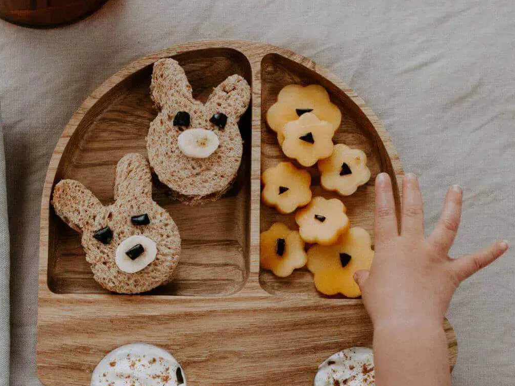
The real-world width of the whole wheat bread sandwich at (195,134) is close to 0.055 m.
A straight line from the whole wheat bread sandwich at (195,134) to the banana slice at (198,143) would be 0.006 m long.
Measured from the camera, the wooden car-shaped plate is 0.570 m away.
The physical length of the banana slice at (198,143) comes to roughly 0.025 m.
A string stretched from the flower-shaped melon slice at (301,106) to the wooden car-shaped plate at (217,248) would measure 0.103 m.
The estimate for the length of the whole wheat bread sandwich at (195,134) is 0.087 m.
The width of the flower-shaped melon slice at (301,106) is 0.041 m.
